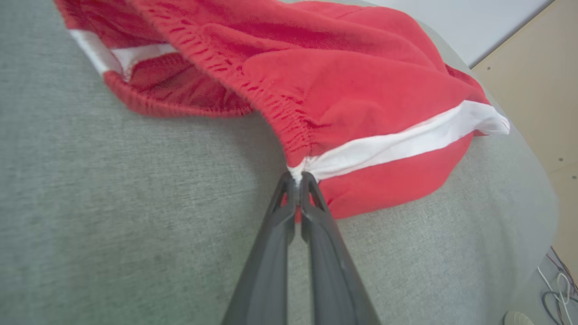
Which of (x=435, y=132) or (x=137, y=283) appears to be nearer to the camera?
(x=137, y=283)

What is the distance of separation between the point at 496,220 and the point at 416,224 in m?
0.15

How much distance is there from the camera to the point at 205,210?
0.11 meters

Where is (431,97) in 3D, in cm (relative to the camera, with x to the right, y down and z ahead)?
(10.4, -5.5, 15.7)

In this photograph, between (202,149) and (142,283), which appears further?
(202,149)

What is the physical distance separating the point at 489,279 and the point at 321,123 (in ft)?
0.77

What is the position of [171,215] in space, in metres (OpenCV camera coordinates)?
(-0.056, 0.020, 0.102)

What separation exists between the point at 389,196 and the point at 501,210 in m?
0.22

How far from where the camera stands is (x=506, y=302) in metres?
0.20

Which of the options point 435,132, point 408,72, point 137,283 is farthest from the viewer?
point 435,132

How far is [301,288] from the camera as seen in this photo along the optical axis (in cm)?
11.6

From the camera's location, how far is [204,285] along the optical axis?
3.85 inches

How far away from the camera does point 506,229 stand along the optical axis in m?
0.25

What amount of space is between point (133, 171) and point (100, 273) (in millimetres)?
44

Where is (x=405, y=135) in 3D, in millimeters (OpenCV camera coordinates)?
(78, -25, 147)

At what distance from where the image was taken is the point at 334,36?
0.444 feet

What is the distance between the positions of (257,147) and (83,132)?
85mm

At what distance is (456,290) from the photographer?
0.17 m

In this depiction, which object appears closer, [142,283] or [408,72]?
[142,283]

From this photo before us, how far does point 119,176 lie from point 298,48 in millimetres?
110

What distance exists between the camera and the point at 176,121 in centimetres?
12.0

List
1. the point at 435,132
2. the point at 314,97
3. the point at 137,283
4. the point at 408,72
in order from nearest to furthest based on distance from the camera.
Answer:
the point at 137,283
the point at 314,97
the point at 408,72
the point at 435,132

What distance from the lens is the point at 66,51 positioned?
0.11 m
